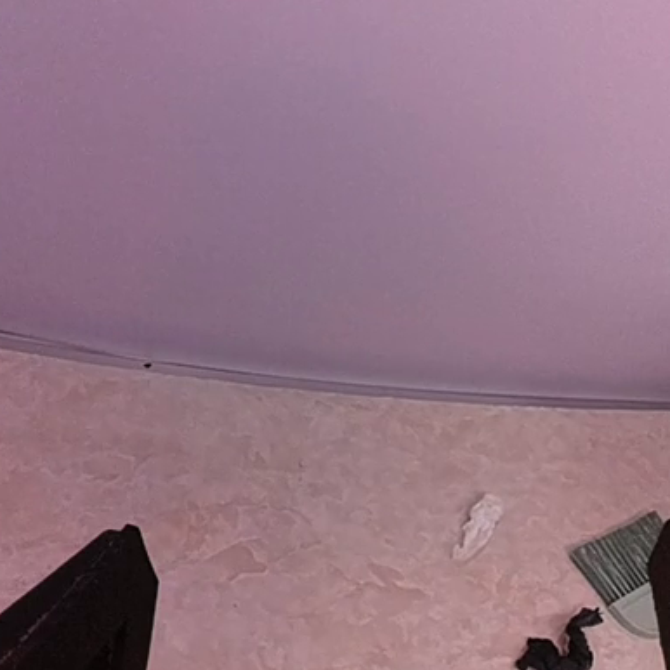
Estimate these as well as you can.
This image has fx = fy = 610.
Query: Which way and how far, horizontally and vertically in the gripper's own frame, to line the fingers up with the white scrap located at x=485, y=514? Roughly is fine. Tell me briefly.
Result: Go 3 inches right and 13 inches down.
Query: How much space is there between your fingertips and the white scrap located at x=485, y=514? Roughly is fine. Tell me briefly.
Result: Close to 17 inches.
